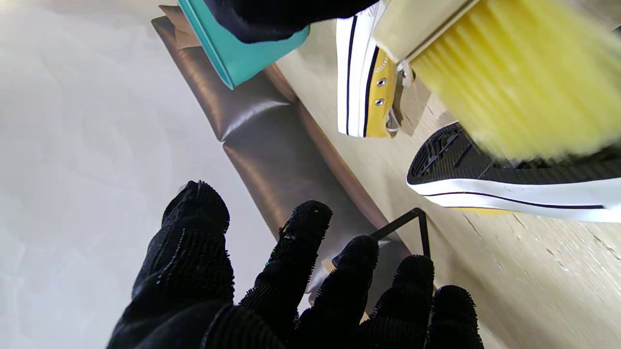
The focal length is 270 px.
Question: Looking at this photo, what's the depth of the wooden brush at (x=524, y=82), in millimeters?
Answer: 81 mm

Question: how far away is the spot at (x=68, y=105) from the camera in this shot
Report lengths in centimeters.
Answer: 65.0 cm

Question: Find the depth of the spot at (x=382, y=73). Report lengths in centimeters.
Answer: 23.5 cm

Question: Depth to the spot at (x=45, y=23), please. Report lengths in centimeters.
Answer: 70.5 cm

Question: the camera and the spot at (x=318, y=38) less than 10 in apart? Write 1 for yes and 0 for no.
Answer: 0

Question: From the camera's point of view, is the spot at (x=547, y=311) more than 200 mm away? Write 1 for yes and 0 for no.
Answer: 1

